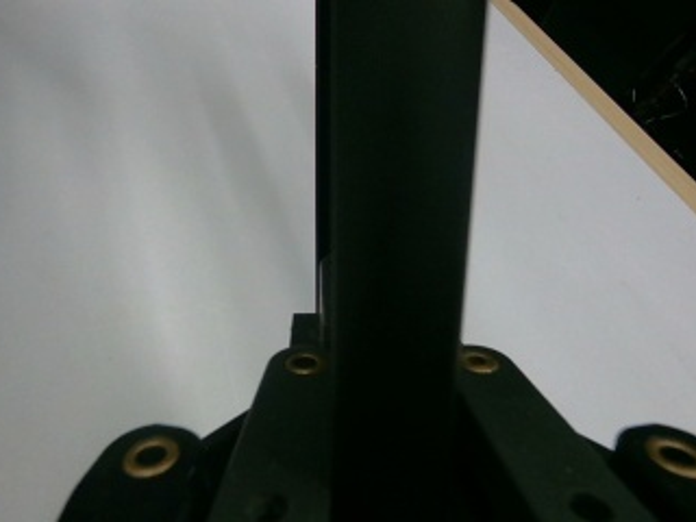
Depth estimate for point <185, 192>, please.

approx. 224 mm

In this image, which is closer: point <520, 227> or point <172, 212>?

point <172, 212>

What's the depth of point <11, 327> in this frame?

approx. 162 mm

